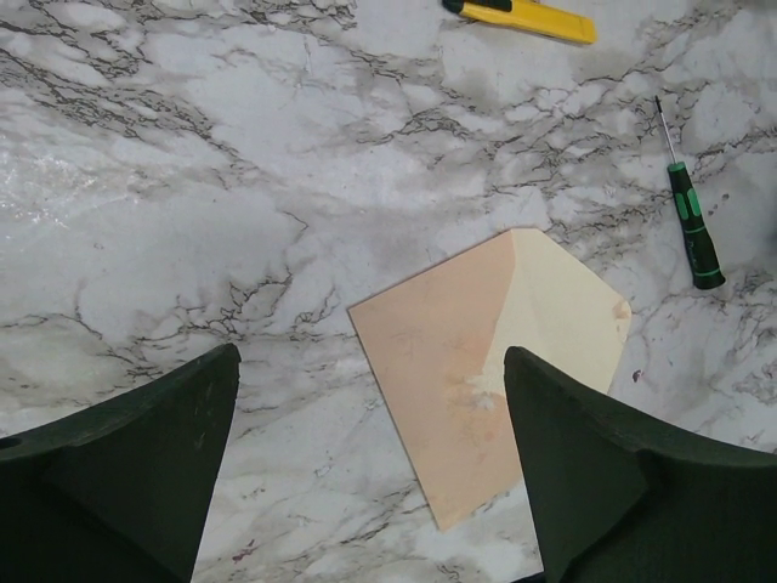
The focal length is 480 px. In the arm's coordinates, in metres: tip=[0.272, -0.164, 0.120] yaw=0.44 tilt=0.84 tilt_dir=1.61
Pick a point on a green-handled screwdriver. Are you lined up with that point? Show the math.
Green-handled screwdriver: at (705, 267)
Where the gripper would land if lowered vertically: (297, 312)
Gap right in the image ≈ 0.299 m
Gap up in the image ≈ 0.017 m
Image right, in the arm's axes = (cos(yaw), sin(yaw)) = (cos(0.44), sin(0.44)) = (0.905, 0.426)
Image up, in the arm's axes = (-sin(yaw), cos(yaw)) = (-0.426, 0.905)
Move = gap right × image right + gap up × image up = 0.299 × (0.905, 0.426) + 0.017 × (-0.426, 0.905) = (0.263, 0.143) m
Target = tip + move = (0.272, -0.164) + (0.263, 0.143) = (0.535, -0.021) m
Distance to move = √(0.263² + 0.143²) = 0.299 m
Lined up (within 0.02 m)? 0.299 ≥ 0.02, so no
